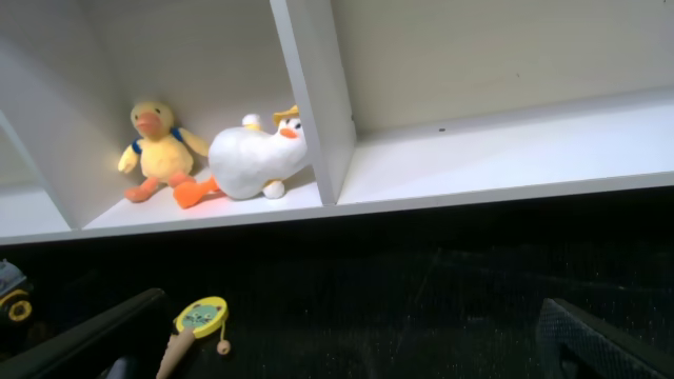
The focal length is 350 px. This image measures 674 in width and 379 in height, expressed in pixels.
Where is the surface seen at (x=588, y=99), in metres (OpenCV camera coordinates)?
(0.316, -0.118, 0.430)

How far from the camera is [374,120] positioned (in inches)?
18.68

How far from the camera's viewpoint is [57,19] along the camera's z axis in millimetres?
385

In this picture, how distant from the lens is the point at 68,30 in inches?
15.59

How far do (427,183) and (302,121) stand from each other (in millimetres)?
128

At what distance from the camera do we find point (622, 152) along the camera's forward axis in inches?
12.04

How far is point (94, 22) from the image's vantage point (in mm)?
423

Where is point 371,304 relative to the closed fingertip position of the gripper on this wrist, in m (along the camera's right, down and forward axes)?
(0.030, 0.070, 0.208)

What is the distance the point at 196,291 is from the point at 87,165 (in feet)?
0.664

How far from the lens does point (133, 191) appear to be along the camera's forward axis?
16.44 inches

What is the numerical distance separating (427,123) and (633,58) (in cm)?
24.8

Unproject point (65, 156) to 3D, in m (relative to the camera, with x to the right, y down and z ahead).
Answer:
(-0.304, -0.041, 0.382)

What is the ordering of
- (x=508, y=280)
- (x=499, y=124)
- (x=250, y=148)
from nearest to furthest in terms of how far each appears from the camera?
(x=508, y=280) < (x=250, y=148) < (x=499, y=124)

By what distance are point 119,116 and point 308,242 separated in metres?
0.305

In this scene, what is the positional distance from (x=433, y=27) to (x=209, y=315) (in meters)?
0.404

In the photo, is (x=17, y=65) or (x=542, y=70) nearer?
(x=17, y=65)

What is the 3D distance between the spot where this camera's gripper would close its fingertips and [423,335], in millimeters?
202

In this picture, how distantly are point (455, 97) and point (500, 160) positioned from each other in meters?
0.148

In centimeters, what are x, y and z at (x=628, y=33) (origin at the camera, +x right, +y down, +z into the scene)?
(33.6, -18.5, 39.5)

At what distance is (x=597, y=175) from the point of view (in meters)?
0.281

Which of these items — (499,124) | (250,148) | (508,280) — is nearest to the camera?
(508,280)

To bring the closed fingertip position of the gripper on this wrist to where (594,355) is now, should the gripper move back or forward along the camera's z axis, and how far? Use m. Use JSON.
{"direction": "back", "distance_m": 0.036}

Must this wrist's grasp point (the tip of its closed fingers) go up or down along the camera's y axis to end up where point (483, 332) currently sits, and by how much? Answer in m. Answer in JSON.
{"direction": "down", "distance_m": 0.077}

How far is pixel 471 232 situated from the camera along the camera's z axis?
13.95 inches

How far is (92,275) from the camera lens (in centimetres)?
44.1

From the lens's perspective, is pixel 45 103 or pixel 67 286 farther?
pixel 67 286
